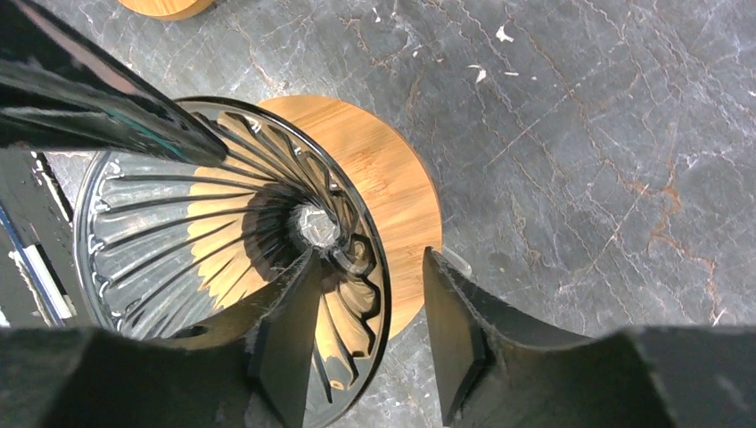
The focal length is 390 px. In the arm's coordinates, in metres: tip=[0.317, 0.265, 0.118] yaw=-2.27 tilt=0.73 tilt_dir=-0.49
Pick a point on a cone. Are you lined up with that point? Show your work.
Cone: pixel (214, 223)
Spot straight below the gripper: (379, 248)
Gap right in the image ≈ -0.065 m
Gap up in the image ≈ 0.012 m
Image right, in the arm's axes = (cos(yaw), sin(yaw)) = (cos(-2.27), sin(-2.27)) = (-0.644, -0.765)
Image up, in the arm's axes = (-sin(yaw), cos(yaw)) = (0.765, -0.644)
Move = gap right · image right + gap up · image up = -0.065 · (-0.644, -0.765) + 0.012 · (0.765, -0.644) = (0.051, 0.042) m
Target = tip + move = (0.317, 0.265) + (0.051, 0.042) = (0.368, 0.307) m
Length of the move = √(0.051² + 0.042²) = 0.066 m
Lined up (within 0.02 m)? 0.066 ≥ 0.02, so no
